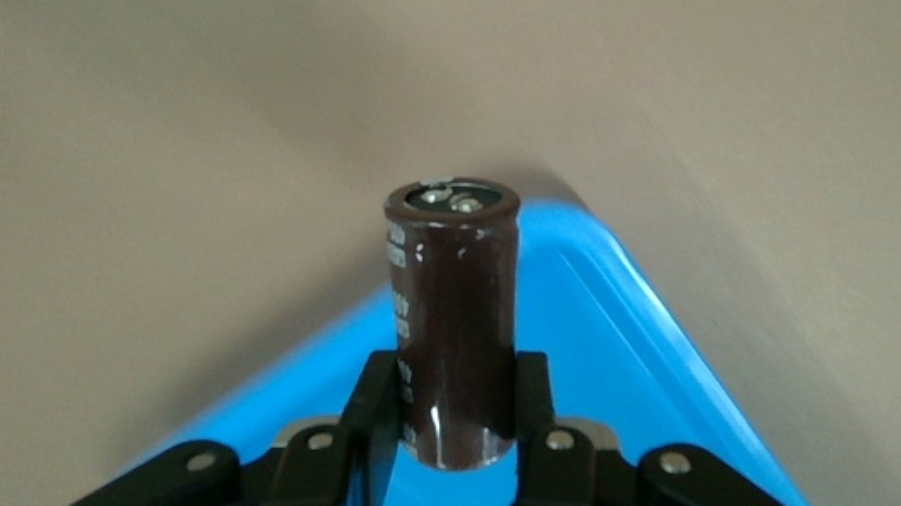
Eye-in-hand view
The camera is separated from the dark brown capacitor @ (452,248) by 13.4 cm.
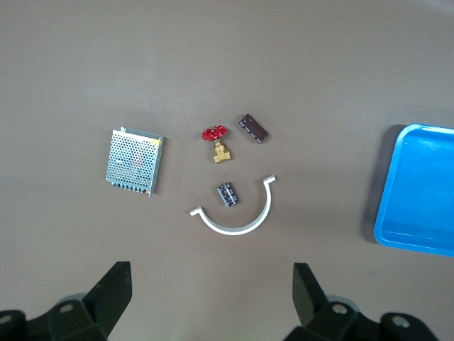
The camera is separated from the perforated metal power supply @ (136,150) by 57.1 cm.
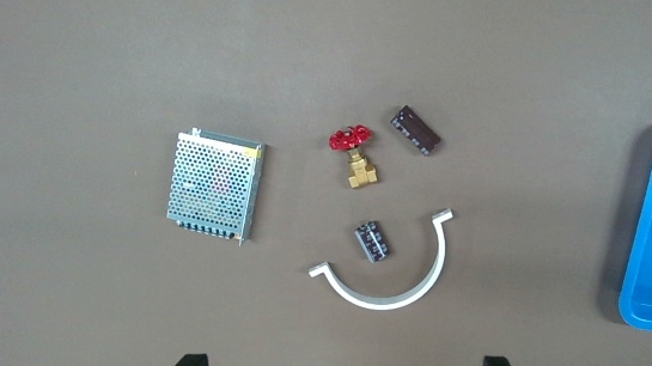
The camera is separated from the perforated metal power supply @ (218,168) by 57.1 cm.
